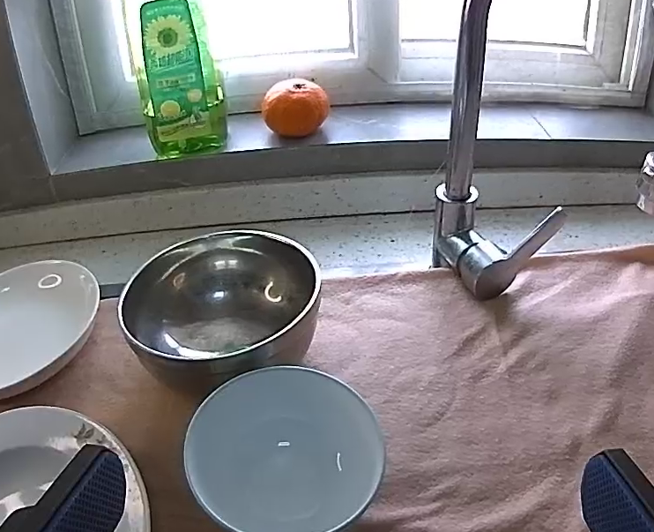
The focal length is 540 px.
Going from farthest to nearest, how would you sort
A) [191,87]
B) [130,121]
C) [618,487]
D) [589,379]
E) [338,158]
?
[130,121]
[338,158]
[191,87]
[589,379]
[618,487]

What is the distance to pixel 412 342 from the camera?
0.418 metres

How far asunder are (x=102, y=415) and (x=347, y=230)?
338mm

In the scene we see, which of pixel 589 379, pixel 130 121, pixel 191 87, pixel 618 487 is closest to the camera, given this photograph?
pixel 618 487

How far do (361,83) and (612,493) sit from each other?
635mm

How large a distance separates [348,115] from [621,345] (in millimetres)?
415

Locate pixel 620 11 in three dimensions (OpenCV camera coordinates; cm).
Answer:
(41.1, -36.9, 63.2)

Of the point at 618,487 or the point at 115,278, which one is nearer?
the point at 618,487

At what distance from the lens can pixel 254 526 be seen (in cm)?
26.7

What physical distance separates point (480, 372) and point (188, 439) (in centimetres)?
21.9

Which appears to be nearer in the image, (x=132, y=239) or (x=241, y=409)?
(x=241, y=409)

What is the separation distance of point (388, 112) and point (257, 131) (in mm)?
162

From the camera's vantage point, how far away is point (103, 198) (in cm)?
61.0

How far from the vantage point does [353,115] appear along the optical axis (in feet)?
2.125

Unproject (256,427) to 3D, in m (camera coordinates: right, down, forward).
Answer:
(-0.043, 0.096, 0.314)

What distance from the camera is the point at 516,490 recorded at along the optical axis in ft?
1.028

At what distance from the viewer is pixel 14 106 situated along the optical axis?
0.530 m

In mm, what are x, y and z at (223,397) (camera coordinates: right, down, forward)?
(-61, 76, 309)

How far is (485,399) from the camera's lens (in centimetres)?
37.1

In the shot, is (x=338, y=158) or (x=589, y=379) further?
(x=338, y=158)

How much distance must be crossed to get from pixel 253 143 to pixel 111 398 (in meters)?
0.333

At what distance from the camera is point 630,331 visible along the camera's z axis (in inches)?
15.84

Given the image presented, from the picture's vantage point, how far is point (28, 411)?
346 millimetres
